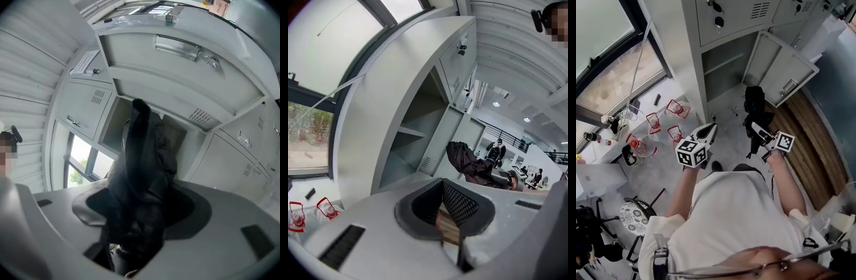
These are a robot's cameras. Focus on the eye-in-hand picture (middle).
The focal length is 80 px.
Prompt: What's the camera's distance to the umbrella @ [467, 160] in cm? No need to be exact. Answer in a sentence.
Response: Measured from the camera, the umbrella @ [467, 160] is 22 centimetres away.

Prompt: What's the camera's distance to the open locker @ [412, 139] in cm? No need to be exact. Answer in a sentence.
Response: Measured from the camera, the open locker @ [412, 139] is 51 centimetres away.

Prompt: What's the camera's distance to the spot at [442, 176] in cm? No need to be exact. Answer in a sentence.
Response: Measured from the camera, the spot at [442, 176] is 44 centimetres away.

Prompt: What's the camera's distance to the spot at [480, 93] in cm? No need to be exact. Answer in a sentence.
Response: Measured from the camera, the spot at [480, 93] is 460 centimetres away.

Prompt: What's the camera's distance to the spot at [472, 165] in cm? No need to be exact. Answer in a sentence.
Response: Measured from the camera, the spot at [472, 165] is 21 centimetres away.

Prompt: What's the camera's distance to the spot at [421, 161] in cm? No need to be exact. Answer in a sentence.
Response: Measured from the camera, the spot at [421, 161] is 45 centimetres away.

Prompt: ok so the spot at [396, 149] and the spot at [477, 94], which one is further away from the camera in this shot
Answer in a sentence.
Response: Of the spot at [396, 149] and the spot at [477, 94], the one farther from the camera is the spot at [477, 94].

